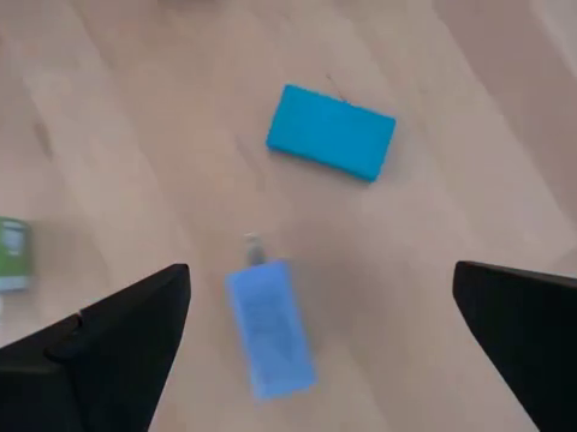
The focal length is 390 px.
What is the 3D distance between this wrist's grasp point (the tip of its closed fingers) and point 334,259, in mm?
104

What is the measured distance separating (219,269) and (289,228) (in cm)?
4.4

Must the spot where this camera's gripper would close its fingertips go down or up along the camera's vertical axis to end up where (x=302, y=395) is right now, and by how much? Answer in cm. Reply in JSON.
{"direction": "down", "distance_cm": 7.7}

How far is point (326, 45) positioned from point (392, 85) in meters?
0.045

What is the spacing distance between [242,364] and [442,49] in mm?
209

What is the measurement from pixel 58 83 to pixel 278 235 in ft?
0.521

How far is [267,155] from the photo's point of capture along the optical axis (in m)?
0.220

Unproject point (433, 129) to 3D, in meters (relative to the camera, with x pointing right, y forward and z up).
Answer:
(0.081, 0.218, 0.049)

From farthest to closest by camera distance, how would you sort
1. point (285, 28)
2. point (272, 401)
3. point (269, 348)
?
point (285, 28) → point (272, 401) → point (269, 348)

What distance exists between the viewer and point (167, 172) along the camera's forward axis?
221mm

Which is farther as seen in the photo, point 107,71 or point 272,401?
point 107,71

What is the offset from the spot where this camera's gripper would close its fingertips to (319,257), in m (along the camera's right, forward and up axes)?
(0.006, 0.104, -0.004)

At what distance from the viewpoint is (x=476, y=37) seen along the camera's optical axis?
0.222m

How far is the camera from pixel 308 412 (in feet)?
0.672

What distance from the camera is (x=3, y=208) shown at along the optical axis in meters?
0.223

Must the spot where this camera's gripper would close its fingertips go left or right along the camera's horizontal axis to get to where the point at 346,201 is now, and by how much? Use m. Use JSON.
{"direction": "right", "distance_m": 0.021}

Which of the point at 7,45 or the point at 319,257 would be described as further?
the point at 7,45

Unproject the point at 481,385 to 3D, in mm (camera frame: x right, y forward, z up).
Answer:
(101, 203, -89)

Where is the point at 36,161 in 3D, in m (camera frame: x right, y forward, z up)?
(-0.146, 0.225, 0.032)

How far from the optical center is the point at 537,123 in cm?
21.6

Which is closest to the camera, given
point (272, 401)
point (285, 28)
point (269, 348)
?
point (269, 348)

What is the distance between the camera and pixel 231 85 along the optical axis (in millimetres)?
225

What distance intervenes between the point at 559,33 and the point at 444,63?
0.225 ft

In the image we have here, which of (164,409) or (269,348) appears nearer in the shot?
(269,348)

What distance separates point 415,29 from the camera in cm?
22.4

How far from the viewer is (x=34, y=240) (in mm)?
220

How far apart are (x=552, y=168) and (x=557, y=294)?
0.172m
